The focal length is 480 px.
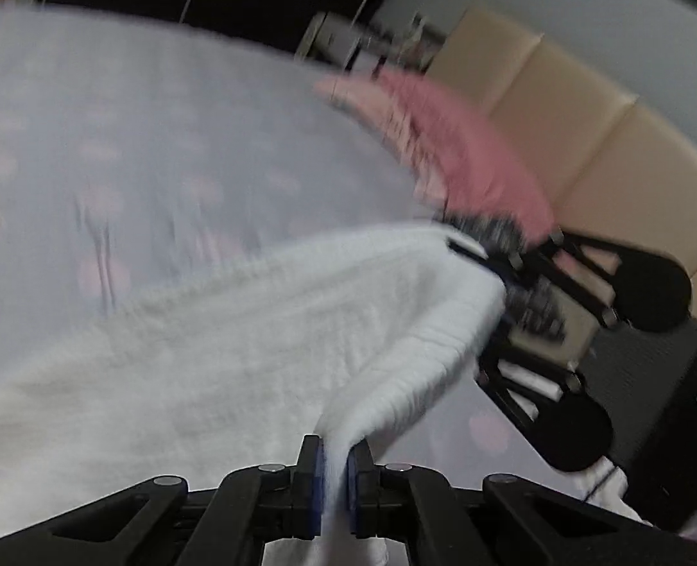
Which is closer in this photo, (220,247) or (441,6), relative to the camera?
(220,247)

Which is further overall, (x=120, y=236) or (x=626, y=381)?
(x=120, y=236)

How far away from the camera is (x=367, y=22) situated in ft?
7.700

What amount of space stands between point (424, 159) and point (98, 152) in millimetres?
761

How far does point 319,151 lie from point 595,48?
1.032m

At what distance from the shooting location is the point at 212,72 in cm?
113.9

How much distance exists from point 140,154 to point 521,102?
1251 millimetres

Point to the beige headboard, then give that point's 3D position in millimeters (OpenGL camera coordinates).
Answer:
(623, 162), at (766, 352, -1150)

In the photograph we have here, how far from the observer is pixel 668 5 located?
3.430 feet

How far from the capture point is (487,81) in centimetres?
158.2

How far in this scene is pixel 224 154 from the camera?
0.830m

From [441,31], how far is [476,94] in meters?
0.505

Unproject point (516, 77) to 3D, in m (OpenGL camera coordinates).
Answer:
(0.578, 0.717, -1.472)

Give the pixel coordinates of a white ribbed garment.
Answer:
(182,347)

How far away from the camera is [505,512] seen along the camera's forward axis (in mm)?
77

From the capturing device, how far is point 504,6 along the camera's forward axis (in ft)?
5.291

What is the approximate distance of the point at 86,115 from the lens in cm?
71.6

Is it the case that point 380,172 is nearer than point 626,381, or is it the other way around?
point 626,381

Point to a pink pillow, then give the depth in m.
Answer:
(463, 147), 1.141 m

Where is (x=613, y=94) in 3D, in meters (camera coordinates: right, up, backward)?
(0.777, 0.571, -1.173)
